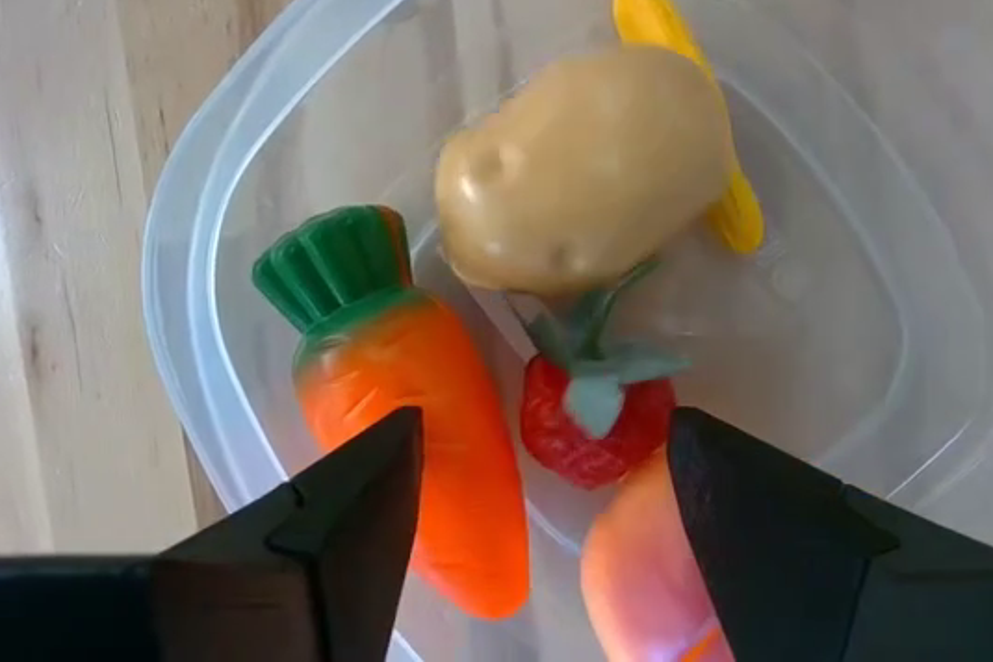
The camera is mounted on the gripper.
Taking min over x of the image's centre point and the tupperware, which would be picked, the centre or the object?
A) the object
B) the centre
B)
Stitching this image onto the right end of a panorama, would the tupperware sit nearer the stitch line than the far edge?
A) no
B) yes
A)
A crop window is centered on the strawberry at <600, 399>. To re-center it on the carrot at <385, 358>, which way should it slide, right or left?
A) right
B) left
B)
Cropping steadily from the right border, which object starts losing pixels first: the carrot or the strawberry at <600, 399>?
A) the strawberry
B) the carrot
A)
